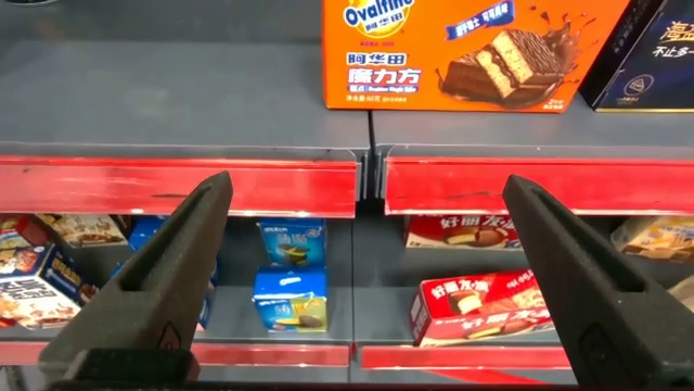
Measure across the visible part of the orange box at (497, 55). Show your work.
Physical size ≈ 17.1 cm
Edges: (324, 55), (595, 55)
Size in the image = 595 − 324 = 271 px
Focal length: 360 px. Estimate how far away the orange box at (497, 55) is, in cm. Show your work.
Distance from the camera = focal length × physical size ÷ size in the image = 360 × 17.1 ÷ 271 = 22.7 cm
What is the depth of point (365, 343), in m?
0.56
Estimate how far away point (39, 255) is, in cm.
46.7
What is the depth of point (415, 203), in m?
0.24
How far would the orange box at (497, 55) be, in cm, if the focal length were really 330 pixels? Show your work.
Distance from the camera = focal length × physical size ÷ size in the image = 330 × 17.1 ÷ 271 = 20.8 cm
